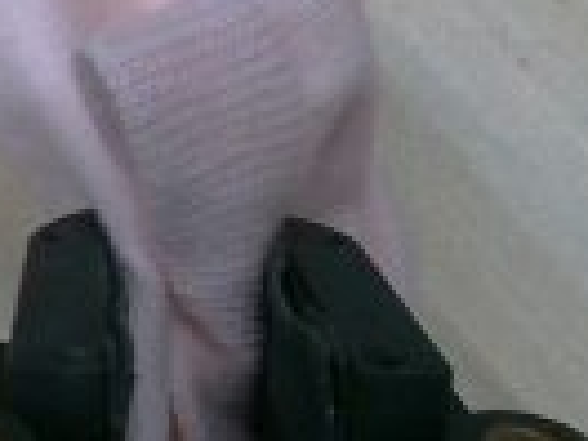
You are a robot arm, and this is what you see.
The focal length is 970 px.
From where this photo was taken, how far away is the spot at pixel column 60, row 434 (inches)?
2.9
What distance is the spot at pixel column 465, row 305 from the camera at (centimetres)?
12.6
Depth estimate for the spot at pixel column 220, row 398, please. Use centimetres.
9.5
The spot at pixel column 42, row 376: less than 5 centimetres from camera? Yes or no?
no
